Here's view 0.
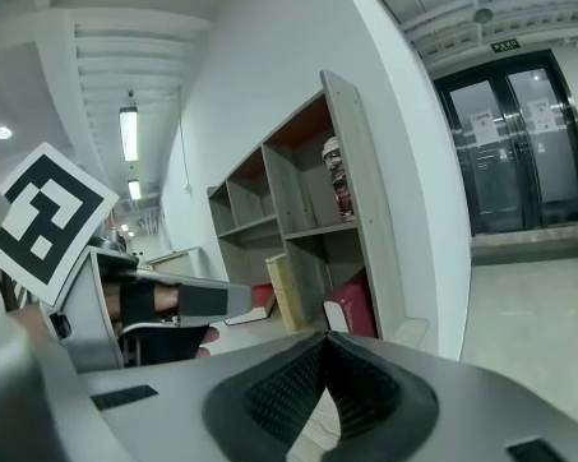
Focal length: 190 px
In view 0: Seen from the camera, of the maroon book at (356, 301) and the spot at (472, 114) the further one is the spot at (472, 114).
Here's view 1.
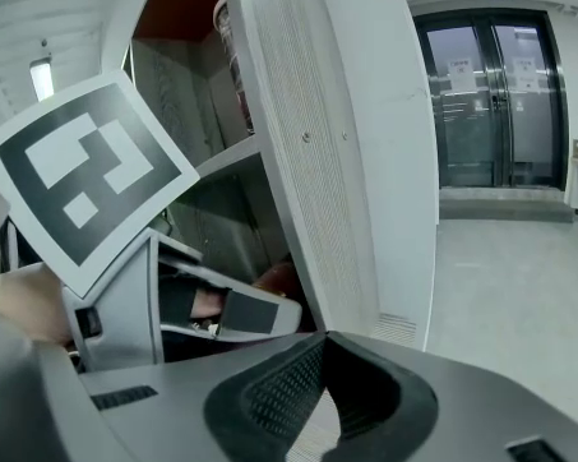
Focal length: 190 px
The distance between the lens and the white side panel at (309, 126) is 5.0 in.
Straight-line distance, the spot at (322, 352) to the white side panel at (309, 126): 5.7 in.
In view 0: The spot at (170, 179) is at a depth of 99.4 in.
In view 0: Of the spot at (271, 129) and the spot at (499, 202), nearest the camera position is the spot at (271, 129).
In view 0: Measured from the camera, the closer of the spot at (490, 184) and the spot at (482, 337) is the spot at (482, 337).
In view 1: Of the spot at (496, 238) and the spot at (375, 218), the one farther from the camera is the spot at (496, 238).
